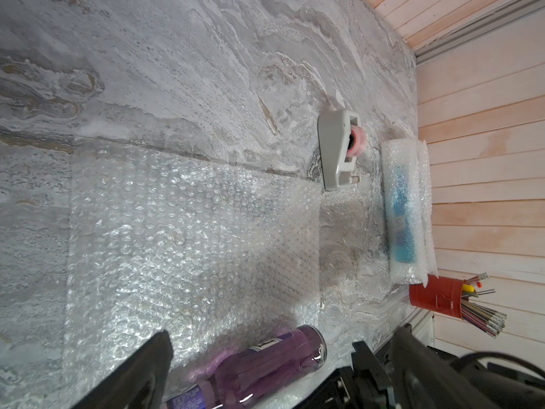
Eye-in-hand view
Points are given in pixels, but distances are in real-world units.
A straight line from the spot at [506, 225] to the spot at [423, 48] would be 54.0cm long.
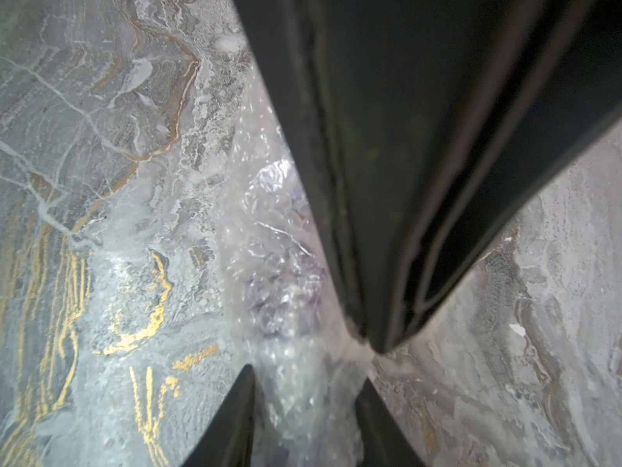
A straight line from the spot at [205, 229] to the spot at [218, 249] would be 1.4cm long.
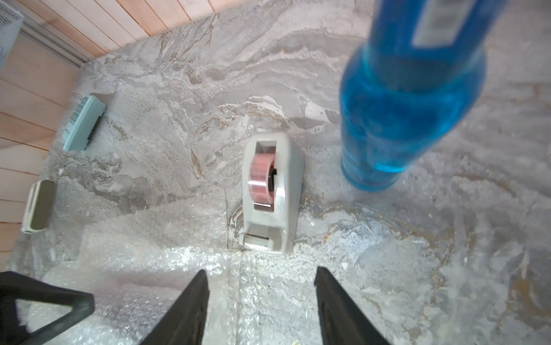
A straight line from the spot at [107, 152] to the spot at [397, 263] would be 52.0cm long.
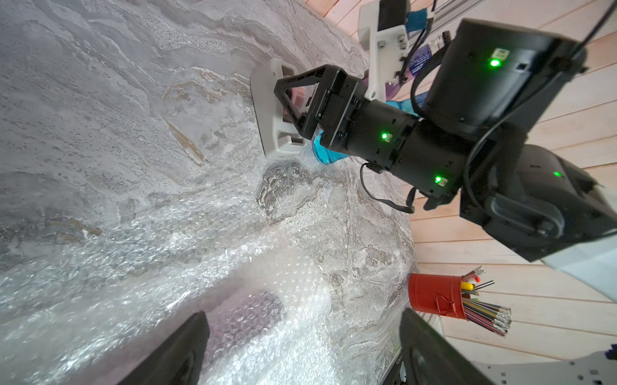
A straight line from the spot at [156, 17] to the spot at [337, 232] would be 35.8cm long.
